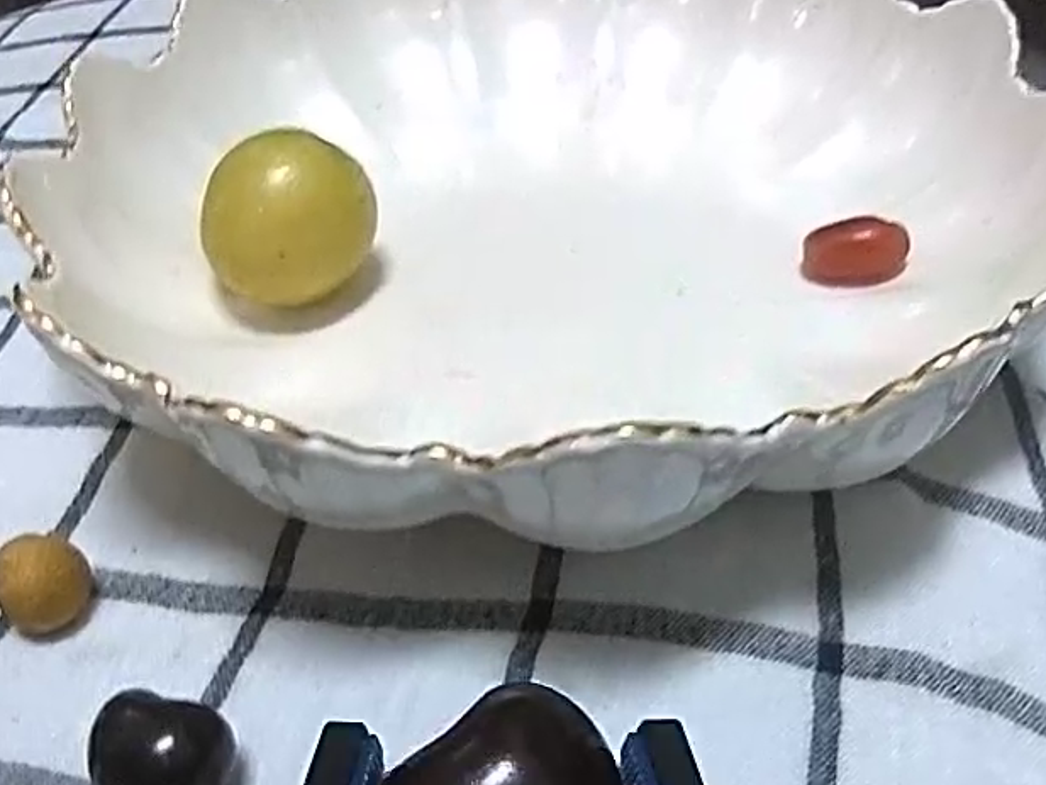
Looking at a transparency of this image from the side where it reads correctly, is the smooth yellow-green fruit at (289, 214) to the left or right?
Left
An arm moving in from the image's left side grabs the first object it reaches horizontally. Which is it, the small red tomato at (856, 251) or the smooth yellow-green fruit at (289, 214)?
The smooth yellow-green fruit
